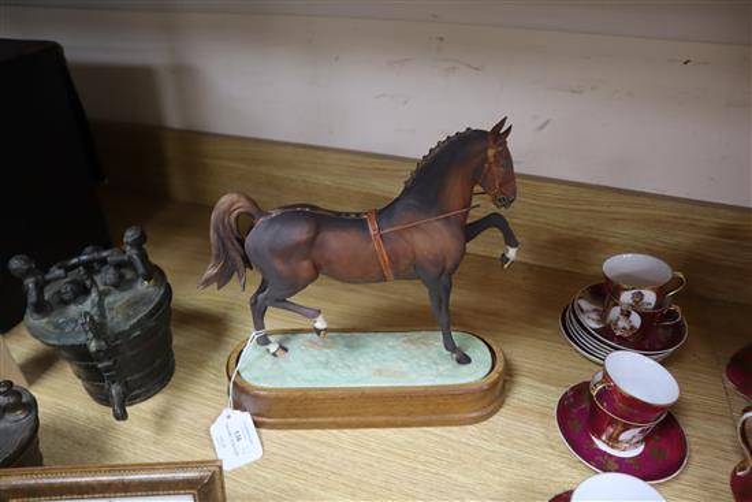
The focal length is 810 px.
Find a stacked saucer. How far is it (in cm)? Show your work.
Location: (605, 337)
Edges: (561, 318), (680, 345)
Size in the image = sqrt((680 - 561)**2 + (345 - 318)**2) = 122 px
Physical size ~ 11.8 cm
Depth = focal length * physical size / size in the image = 810 * 11.8 / 122 = 78.3 cm
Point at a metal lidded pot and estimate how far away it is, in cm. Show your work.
Location: (105, 319)
Edges: (64, 261), (155, 393)
Size in the image = sqrt((155 - 64)**2 + (393 - 261)**2) = 160 px
Physical size ~ 14.1 cm
Depth = focal length * physical size / size in the image = 810 * 14.1 / 160 = 71.4 cm
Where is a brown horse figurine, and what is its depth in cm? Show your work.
Location: (369, 235)
Edges: (200, 285), (514, 192)
Size in the image = sqrt((514 - 200)**2 + (285 - 192)**2) = 327 px
Physical size ~ 27.9 cm
Depth = focal length * physical size / size in the image = 810 * 27.9 / 327 = 69.1 cm
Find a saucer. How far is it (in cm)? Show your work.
Location: (639, 464)
Edges: (557, 416), (682, 465)
Size in the image = sqrt((682 - 557)**2 + (465 - 416)**2) = 134 px
Physical size ~ 11.6 cm
Depth = focal length * physical size / size in the image = 810 * 11.6 / 134 = 70.1 cm
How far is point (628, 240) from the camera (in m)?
0.86
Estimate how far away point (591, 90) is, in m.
0.81
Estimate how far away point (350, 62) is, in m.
0.89
